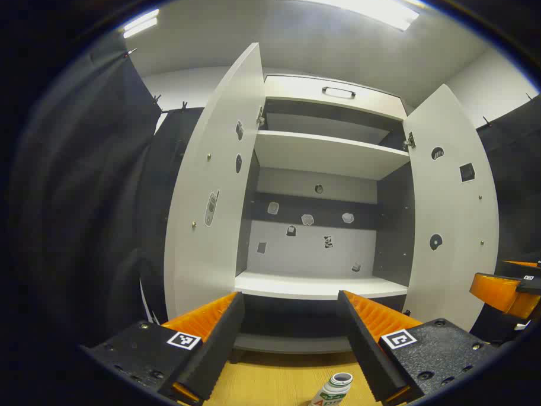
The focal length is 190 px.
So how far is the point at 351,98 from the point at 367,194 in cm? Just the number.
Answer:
44.7
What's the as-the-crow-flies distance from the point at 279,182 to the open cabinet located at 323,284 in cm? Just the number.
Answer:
46.1
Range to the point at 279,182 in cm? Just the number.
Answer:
75.1
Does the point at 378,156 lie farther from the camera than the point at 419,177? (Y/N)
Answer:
Y
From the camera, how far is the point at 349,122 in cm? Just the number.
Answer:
59.2
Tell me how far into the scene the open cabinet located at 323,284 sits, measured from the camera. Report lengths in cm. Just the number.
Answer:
50.8
